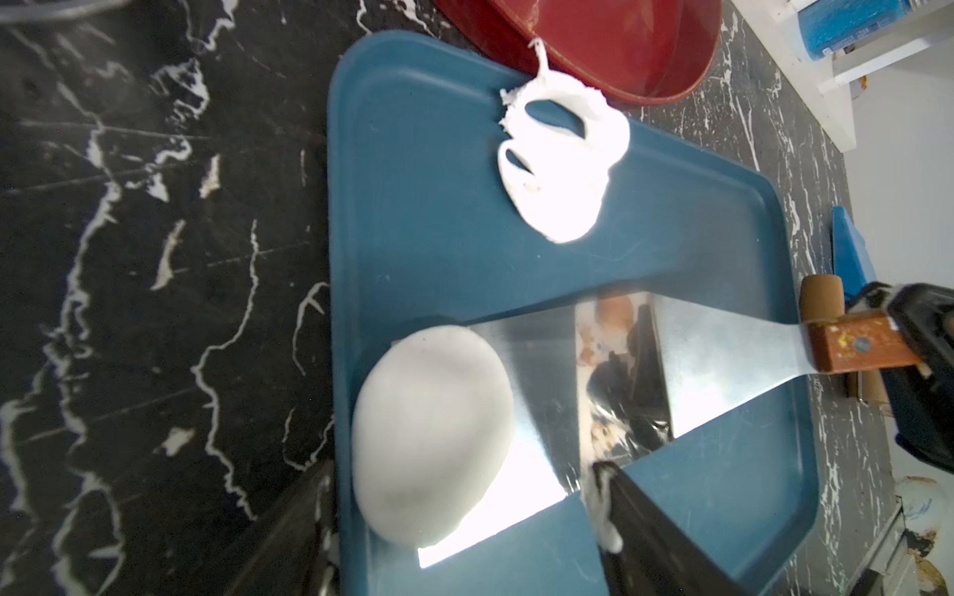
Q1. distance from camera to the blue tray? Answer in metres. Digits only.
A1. 0.128

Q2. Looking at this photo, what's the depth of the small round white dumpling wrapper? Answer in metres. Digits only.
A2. 0.110

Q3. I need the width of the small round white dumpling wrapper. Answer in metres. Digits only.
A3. 0.055

